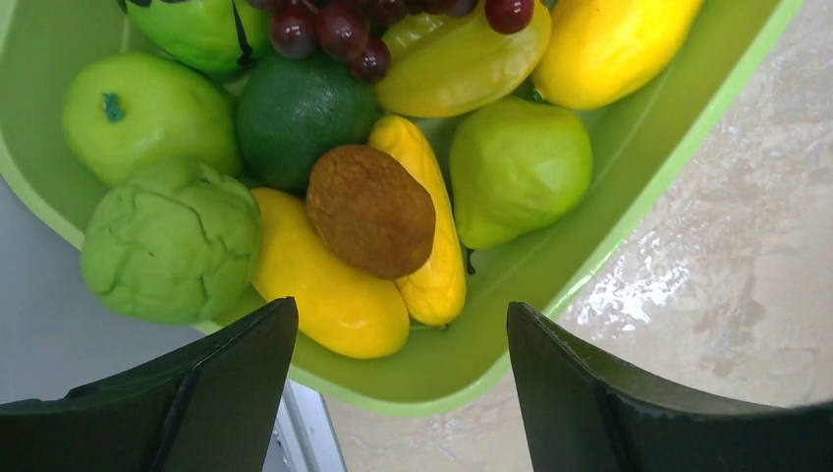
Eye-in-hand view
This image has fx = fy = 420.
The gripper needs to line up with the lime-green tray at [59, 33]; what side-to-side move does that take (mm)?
Left by 159 millimetres

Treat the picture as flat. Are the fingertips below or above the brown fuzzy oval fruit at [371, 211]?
Below

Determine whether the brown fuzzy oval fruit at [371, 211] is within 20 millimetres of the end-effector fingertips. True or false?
False

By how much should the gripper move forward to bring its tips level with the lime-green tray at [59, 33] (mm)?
About 118 millimetres

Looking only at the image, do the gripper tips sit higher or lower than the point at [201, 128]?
Lower

